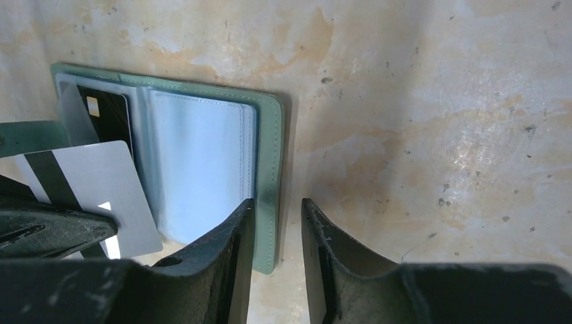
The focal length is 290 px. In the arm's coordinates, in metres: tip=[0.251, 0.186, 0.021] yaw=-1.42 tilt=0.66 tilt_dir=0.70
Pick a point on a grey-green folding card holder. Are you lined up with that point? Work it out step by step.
Grey-green folding card holder: pixel (267, 106)
Spot straight below the gripper: (281, 200)
Offset right in the image: about -0.007 m
Offset up in the image: about 0.049 m
Image right, in the arm's axes = (cos(yaw), sin(yaw)) = (cos(-1.42), sin(-1.42)) = (0.150, -0.989)
Image up, in the arm's axes = (-sin(yaw), cos(yaw)) = (0.989, 0.150)
Move = offset right * image right + offset up * image up = -0.007 * (0.150, -0.989) + 0.049 * (0.989, 0.150) = (0.047, 0.014) m
Target = tip + move = (0.251, 0.186) + (0.047, 0.014) = (0.298, 0.200) m
Distance to move = sqrt(0.047^2 + 0.014^2) = 0.049 m
Lined up (within 0.02 m)? 0.049 >= 0.02, so no
